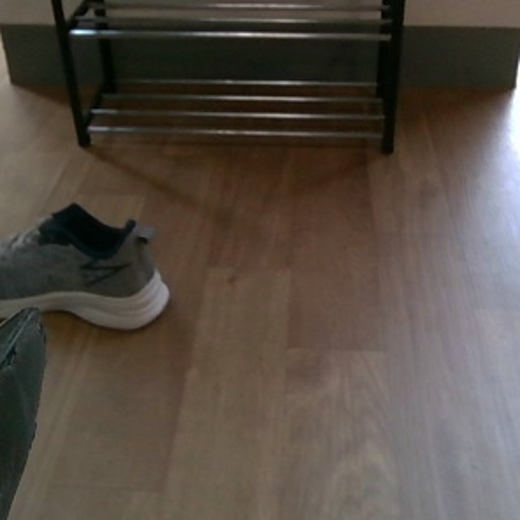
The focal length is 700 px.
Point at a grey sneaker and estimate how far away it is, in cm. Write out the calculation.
Position in the image: (90, 269)
Opposite edges: (52, 310), (62, 209)
Size in the image = √((62 − 52)² + (310 − 209)²) = 101 px
True size ≈ 10.8 cm
Distance = focal length × true size ÷ size in the image = 700 × 10.8 ÷ 101 = 74.9 cm
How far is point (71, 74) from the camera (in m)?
1.115
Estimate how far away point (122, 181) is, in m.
1.030
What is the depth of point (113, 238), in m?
0.749
